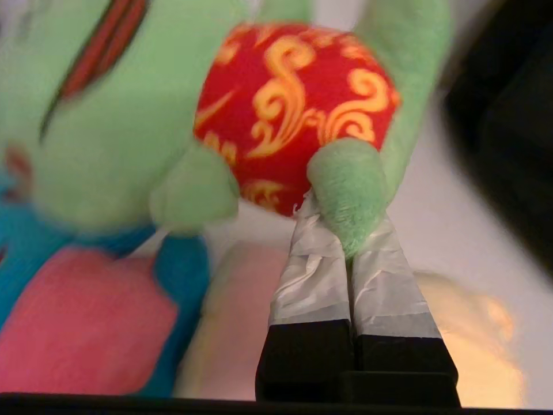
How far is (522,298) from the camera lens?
0.30 meters

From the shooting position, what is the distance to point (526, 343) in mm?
272

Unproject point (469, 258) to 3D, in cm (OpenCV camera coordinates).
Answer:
(17.9, 4.7, 33.1)

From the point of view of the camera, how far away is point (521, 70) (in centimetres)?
41.7

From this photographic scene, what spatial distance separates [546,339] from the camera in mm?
276

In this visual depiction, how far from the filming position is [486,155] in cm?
41.3

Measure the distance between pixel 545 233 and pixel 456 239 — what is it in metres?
0.10

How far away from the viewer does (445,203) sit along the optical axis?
1.239 feet

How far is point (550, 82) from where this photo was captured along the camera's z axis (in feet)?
1.26

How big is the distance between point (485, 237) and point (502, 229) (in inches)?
1.13

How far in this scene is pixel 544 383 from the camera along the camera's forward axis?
0.25 metres

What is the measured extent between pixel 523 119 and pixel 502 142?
3.3cm

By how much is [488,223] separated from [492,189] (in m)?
0.07

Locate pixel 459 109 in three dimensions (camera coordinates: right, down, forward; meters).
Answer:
(0.265, -0.141, 0.521)

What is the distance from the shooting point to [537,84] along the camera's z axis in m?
0.40

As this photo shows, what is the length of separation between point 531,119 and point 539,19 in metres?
0.14

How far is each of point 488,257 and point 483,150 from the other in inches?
5.84

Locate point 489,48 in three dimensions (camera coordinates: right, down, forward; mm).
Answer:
(287, -215, 481)
